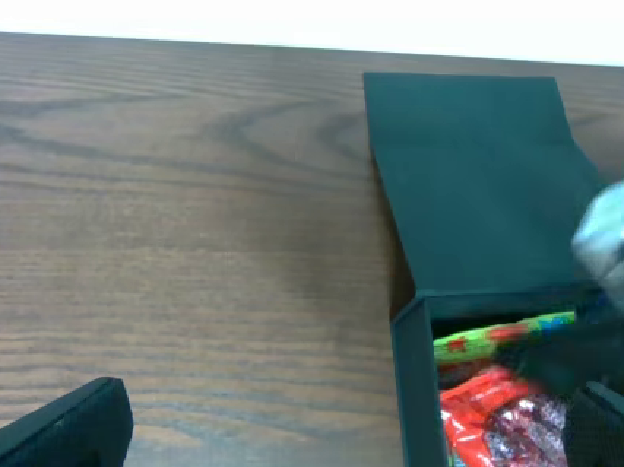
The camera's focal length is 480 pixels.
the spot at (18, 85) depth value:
0.427 m
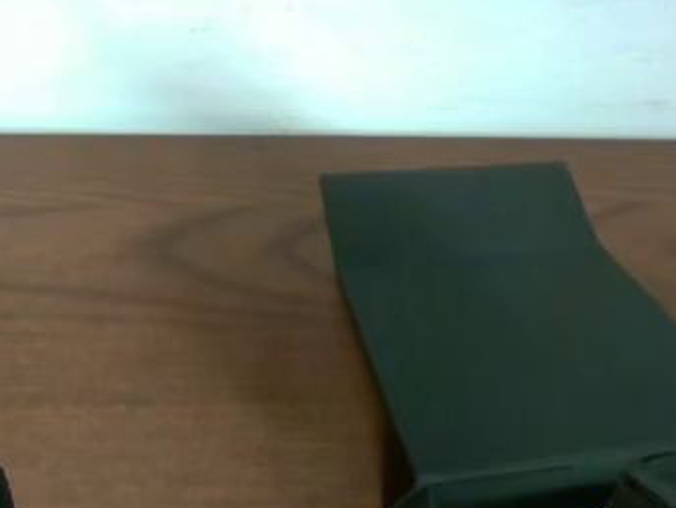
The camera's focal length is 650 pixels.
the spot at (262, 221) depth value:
0.458 m
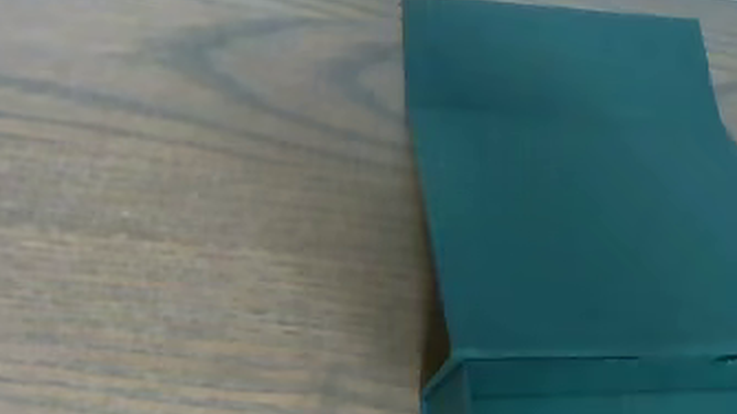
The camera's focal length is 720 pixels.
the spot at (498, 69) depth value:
0.427 m
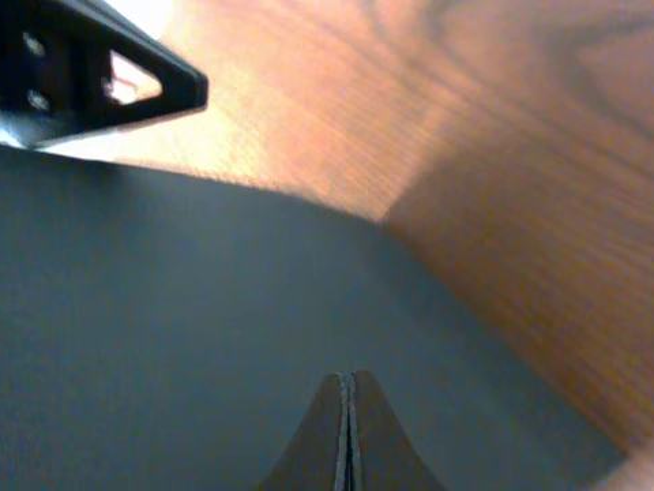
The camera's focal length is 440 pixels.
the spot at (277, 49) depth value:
0.477 m
